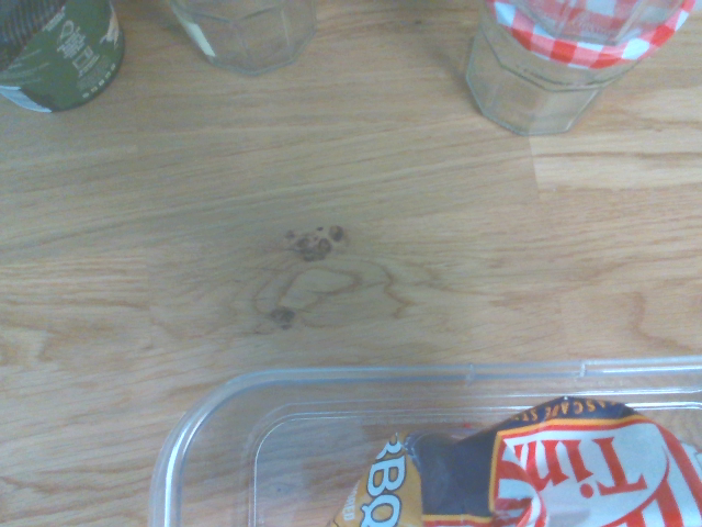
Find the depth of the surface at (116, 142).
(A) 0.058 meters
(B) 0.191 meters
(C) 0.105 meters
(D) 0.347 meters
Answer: D
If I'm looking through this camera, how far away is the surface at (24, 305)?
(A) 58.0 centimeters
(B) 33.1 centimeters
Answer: B
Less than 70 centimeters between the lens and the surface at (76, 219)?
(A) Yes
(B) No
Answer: A
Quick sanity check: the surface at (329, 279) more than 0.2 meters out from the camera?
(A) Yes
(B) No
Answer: A
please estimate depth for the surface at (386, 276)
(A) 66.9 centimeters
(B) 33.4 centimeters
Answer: B
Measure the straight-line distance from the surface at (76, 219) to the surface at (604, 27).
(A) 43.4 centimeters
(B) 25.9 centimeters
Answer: B
